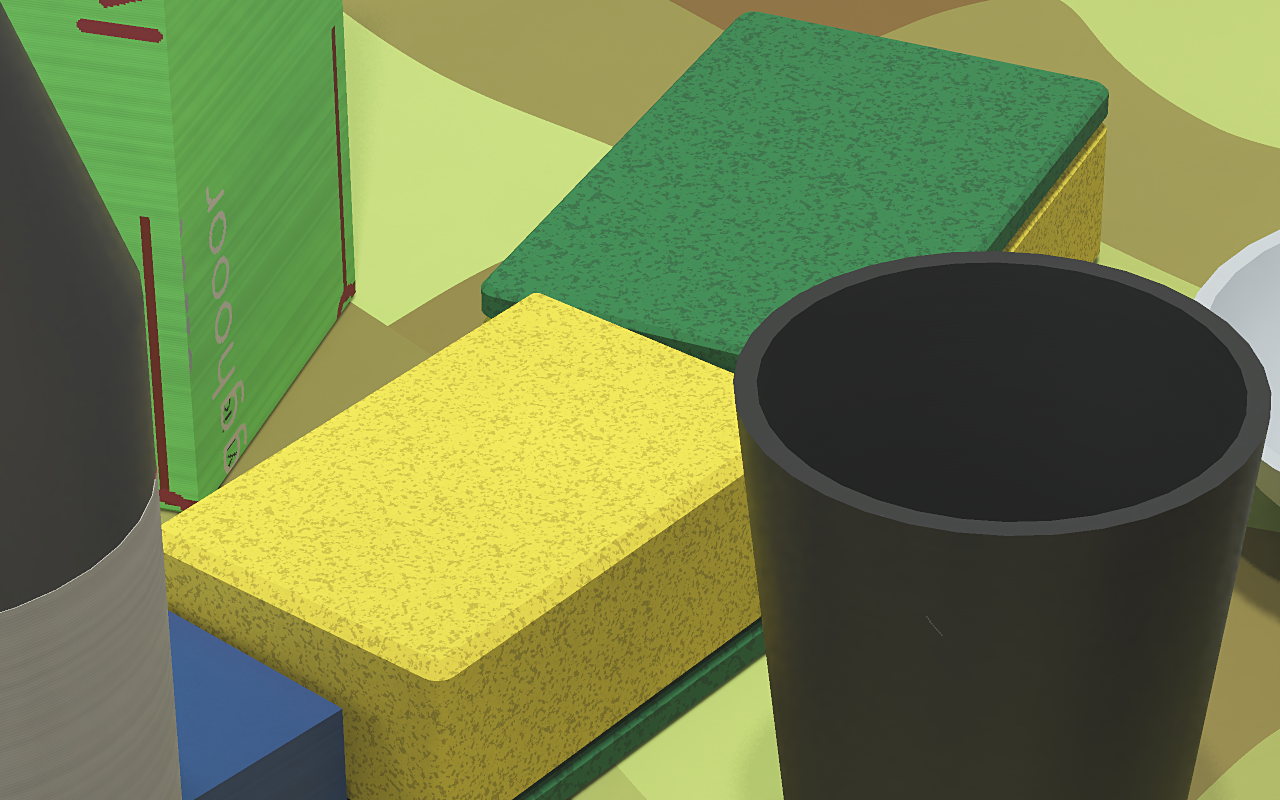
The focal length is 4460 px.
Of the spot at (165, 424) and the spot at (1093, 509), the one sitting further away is the spot at (165, 424).
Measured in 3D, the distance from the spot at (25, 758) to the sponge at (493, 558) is 6 in.
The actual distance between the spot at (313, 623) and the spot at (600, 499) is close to 2 in.
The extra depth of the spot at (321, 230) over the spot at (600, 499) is 4 in.
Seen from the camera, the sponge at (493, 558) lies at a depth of 25 in.
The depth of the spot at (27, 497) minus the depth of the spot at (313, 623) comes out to -6 in.
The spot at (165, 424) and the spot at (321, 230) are 2 in apart.
